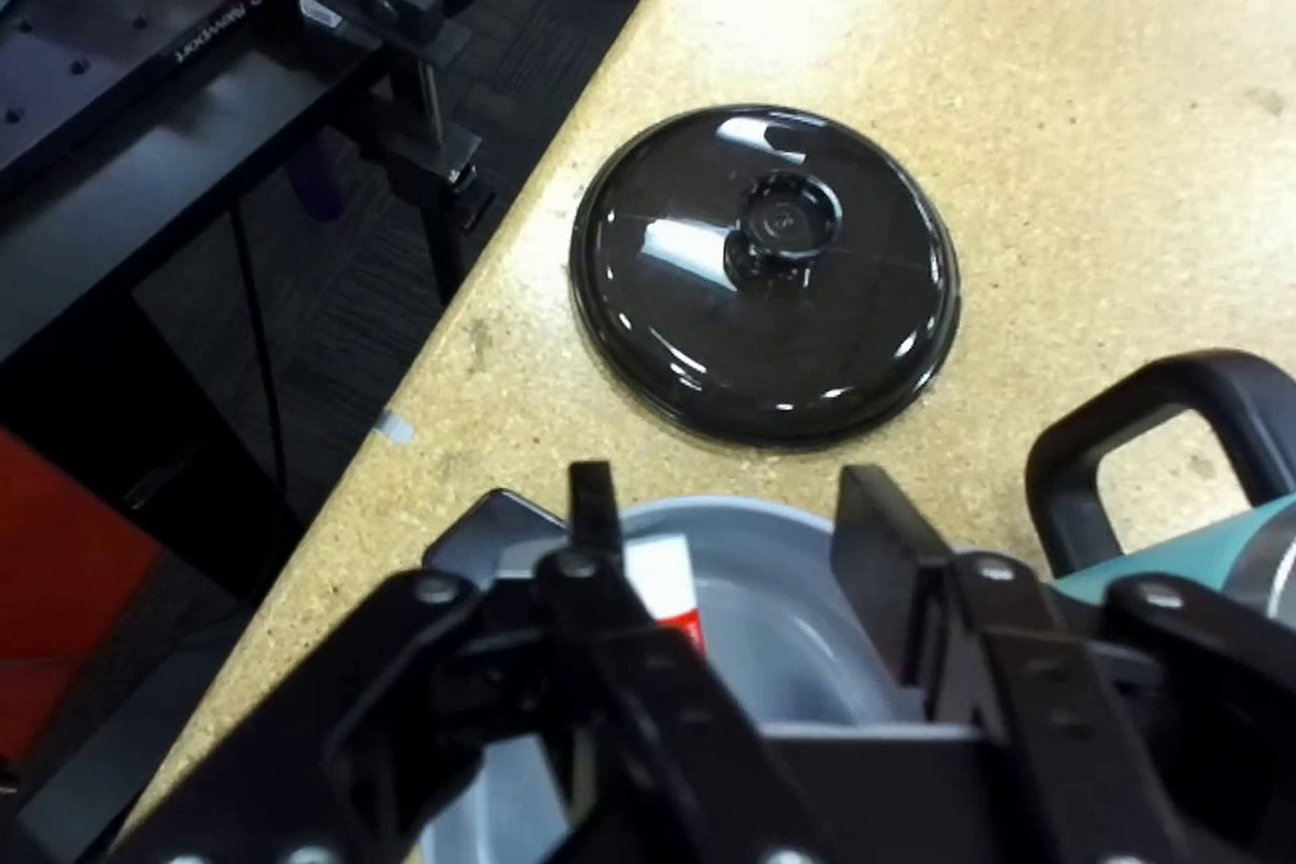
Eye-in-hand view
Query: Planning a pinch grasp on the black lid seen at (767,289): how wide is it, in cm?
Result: 12.2 cm.
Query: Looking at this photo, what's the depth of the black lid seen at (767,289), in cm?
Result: 28.4 cm.
